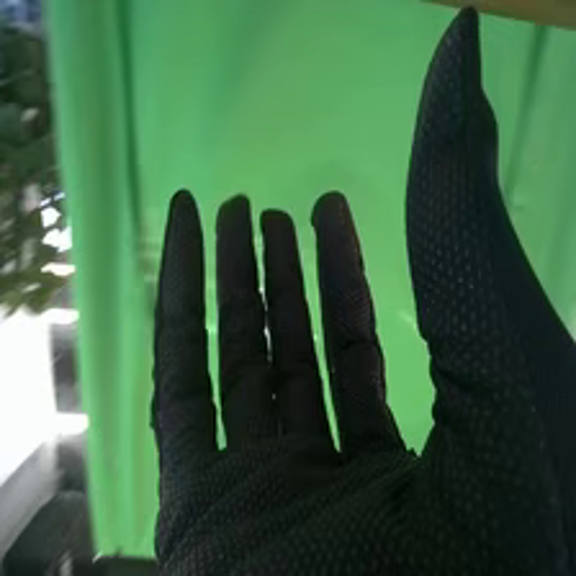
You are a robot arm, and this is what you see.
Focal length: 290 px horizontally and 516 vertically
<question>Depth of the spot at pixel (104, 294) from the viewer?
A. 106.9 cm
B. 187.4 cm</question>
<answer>A</answer>
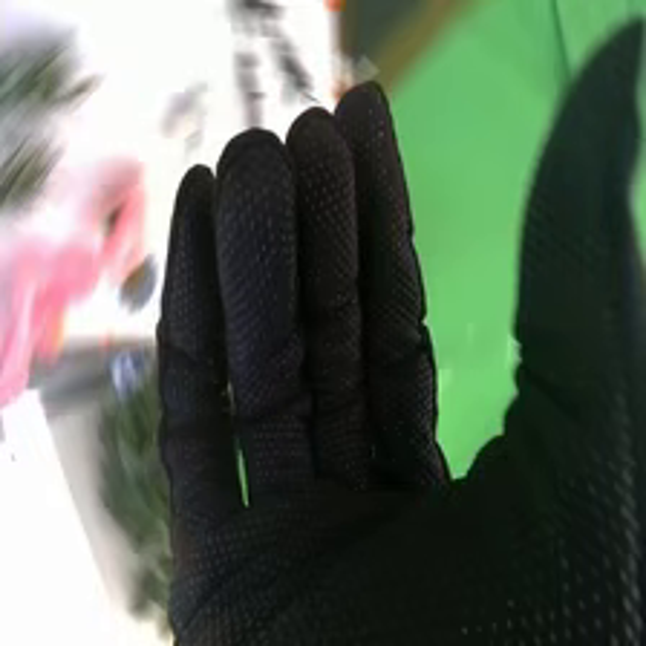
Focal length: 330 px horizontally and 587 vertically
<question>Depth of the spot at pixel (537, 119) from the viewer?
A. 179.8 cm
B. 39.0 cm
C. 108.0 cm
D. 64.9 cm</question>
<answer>C</answer>
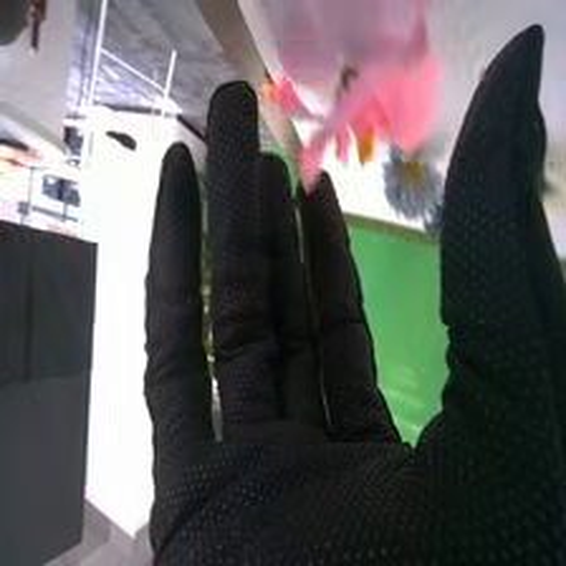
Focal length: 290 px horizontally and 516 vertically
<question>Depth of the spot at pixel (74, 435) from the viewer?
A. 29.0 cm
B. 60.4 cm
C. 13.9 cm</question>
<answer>B</answer>
